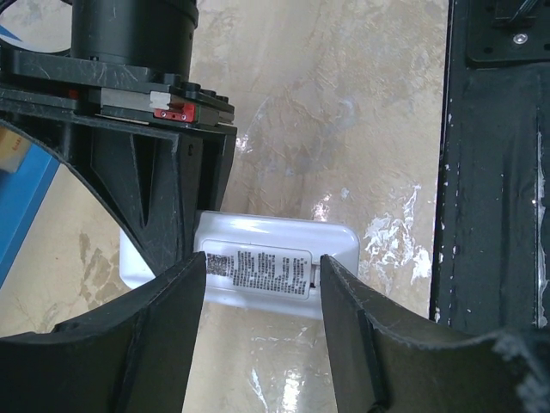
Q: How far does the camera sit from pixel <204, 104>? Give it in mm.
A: 157 mm
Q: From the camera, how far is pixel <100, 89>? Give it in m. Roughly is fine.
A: 0.15 m
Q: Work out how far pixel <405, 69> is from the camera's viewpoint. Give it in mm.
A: 296 mm
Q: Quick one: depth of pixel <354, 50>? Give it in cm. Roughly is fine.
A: 32 cm
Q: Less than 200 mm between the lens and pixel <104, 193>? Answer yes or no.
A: yes
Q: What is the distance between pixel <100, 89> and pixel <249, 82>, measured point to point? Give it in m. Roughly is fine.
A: 0.21 m
